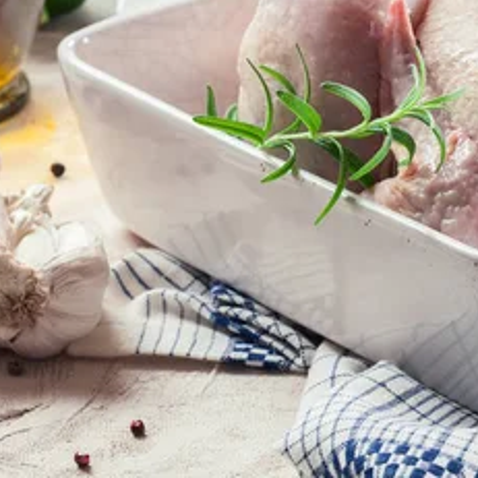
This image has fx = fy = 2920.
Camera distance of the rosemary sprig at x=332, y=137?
87.0cm
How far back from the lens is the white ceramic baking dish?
84.6cm
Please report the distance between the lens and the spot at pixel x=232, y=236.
91.9cm
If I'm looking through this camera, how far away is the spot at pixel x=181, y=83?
99.0cm
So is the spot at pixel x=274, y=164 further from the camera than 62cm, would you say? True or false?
True
